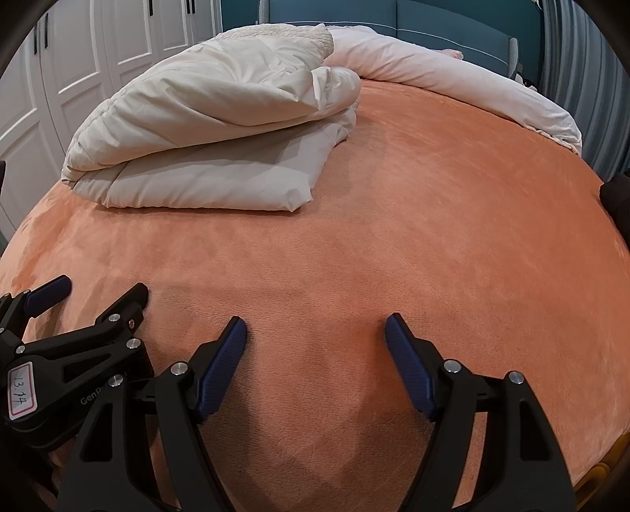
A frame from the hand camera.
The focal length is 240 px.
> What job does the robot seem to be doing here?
Folding bedding, it seems
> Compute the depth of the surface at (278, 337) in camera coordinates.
4.2 inches
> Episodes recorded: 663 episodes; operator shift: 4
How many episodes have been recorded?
663 episodes have been recorded.
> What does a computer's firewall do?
Filters network traffic
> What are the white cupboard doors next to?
The white cupboard doors are beside the bed, on the left.
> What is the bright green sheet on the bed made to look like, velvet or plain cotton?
The sheet isn't green; it is orange, with a soft, velvety look.
